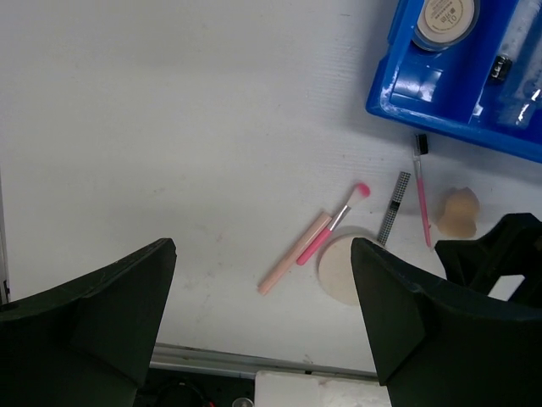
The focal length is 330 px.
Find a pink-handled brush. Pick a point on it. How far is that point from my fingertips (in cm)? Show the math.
Where the fingertips would meet: at (260, 244), depth ≈ 14.9 cm
Pink-handled brush: at (362, 191), depth ≈ 38.2 cm
Ahead = object depth - fingertip depth = 38.2 - 14.9 = 23.3 cm
Right of the fingertips ≈ 10.8 cm
Down from the fingertips ≈ -3.6 cm
Distance = sqrt(ahead^2 + right^2 + down^2) = sqrt(23.3^2 + 10.8^2 + (-3.6)^2) = 25.9 cm
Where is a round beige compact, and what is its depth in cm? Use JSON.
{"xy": [335, 275], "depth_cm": 40.8}
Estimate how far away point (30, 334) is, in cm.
6.2
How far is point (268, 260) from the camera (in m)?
0.411
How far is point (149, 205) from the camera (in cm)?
40.6
